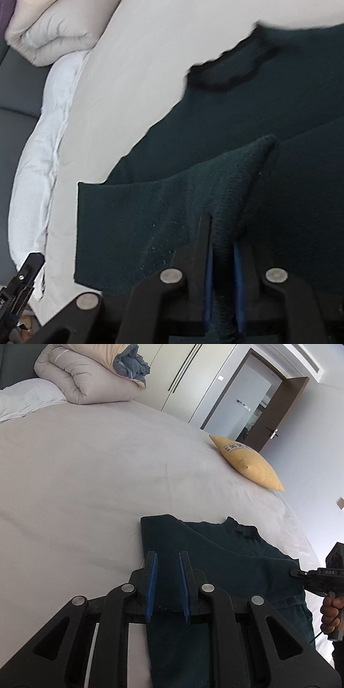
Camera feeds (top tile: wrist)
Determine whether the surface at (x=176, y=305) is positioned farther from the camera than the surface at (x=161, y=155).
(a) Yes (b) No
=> b
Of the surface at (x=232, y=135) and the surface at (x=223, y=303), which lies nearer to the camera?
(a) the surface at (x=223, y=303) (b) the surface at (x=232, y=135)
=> a
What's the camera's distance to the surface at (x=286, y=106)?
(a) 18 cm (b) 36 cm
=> a
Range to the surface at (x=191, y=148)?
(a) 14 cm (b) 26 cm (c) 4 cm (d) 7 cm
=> b
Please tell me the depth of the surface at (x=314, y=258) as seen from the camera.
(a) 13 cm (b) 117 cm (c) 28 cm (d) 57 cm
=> a
